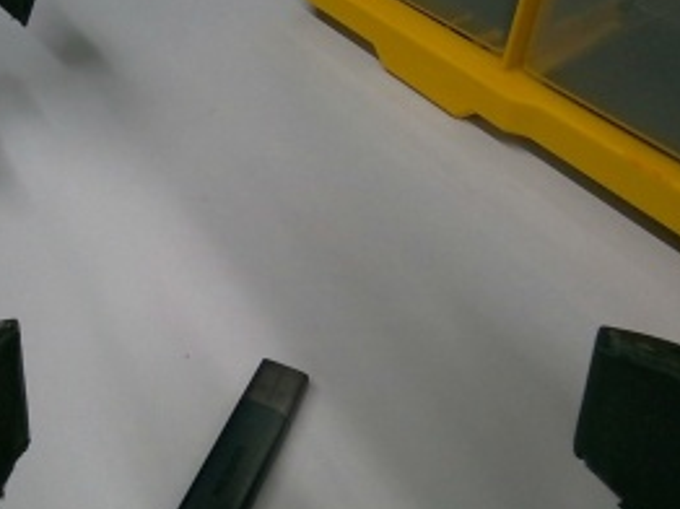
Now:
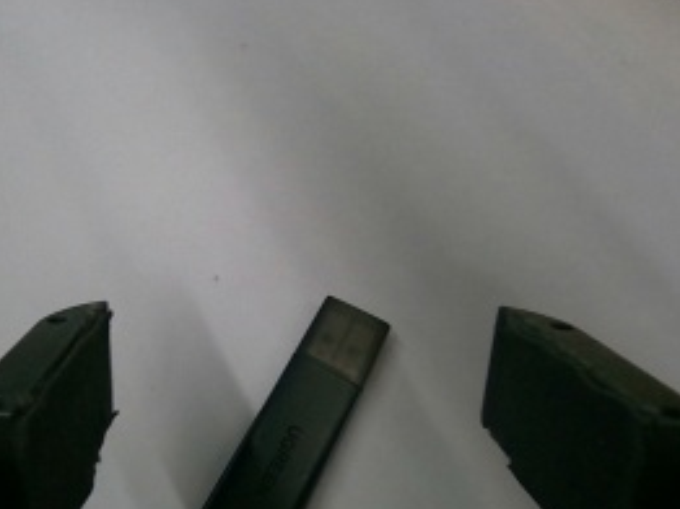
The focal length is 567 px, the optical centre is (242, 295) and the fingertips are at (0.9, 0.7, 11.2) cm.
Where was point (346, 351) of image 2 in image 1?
[277, 395]
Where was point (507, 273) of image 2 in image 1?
[395, 339]
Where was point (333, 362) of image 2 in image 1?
[267, 402]
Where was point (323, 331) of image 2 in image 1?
[260, 382]
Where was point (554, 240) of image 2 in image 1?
[428, 314]
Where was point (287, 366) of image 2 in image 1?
[236, 408]
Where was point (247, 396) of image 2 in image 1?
[209, 434]
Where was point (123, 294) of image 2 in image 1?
[118, 372]
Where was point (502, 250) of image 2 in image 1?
[391, 323]
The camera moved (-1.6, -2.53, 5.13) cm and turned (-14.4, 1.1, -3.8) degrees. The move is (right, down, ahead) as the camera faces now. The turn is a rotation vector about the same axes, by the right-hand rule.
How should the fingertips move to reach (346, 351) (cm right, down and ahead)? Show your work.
Same point in image 1: (277, 395)
Lens distortion: small
Corrected for the turn = (277, 395) rotated by (14.4, -1.1, 3.8) degrees = (264, 253)
Parallax in y = 253 - 351 = -98 px
Pixels from centre = 253 - 295 = -42 px
Depth = (focal length * move down - pixels from centre * move ahead) / parallax = (567 * (-2.53) - (-42) * 5.13) / (-98) = (-1434.51 - (-215.46)) / (-98) = -1219.05 / (-98) = 12.4 cm
Right of the camera = (x - centre x) * depth / focal length = (346 - 242) * 12.4 / 567 = 2.3 cm
Down from the camera = (y - centre y) * depth / focal length = (351 - 295) * 12.4 / 567 = 1.2 cm
Offset = (right, down, depth) - fingertips = (2.3, 1.2, 12.4) - (0.9, 0.7, 11.2) = (1.4, 0.5, 1.2) cm
Between the fingers? maybe
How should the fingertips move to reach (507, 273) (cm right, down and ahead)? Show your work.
Same point in image 1: (395, 339)
Lens distortion: small
Corrected for the turn = (395, 339) rotated by (14.4, -1.1, 3.8) degrees = (386, 205)
Parallax in x = 386 - 507 = -121 px
Pixels from centre = 386 - 242 = 144 px
Depth = (focal length * move right - pixels from centre * move ahead) / parallax = (567 * (-1.6) - 144 * 5.13) / (-121) = (-907.2 - 738.72) / (-121) = -1645.92 / (-121) = 13.6 cm
Right of the camera = (x - centre x) * depth / focal length = (507 - 242) * 13.6 / 567 = 6.4 cm
Down from the camera = (y - centre y) * depth / focal length = (273 - 295) * 13.6 / 567 = -0.5 cm
Offset = (right, down, depth) - fingertips = (6.4, -0.5, 13.6) - (0.9, 0.7, 11.2) = (5.5, -1.2, 2.4) cm
Between the fingers? no
